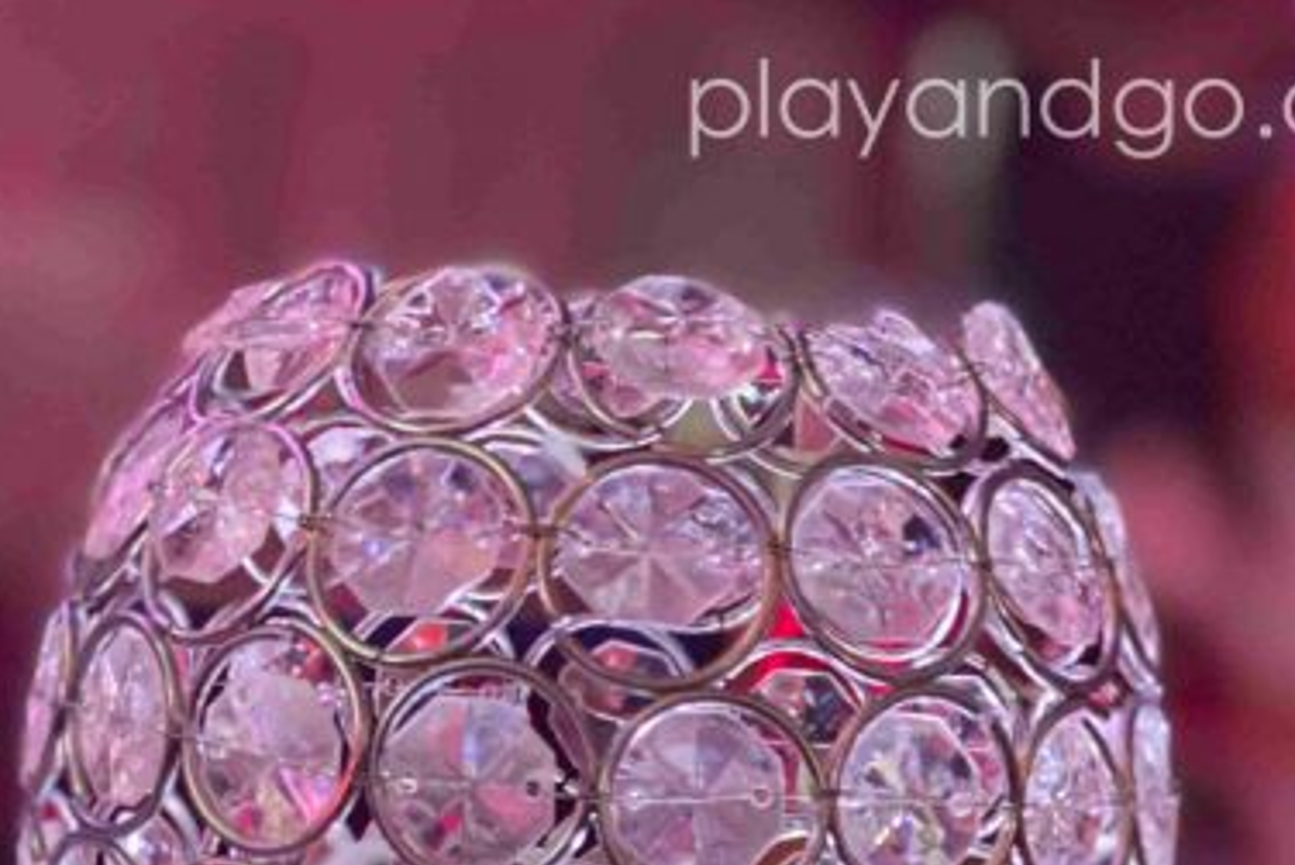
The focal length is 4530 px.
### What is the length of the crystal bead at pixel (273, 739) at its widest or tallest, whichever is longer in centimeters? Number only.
1.9

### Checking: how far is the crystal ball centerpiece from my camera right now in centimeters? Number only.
38.8

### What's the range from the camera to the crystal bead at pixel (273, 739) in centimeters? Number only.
39.1

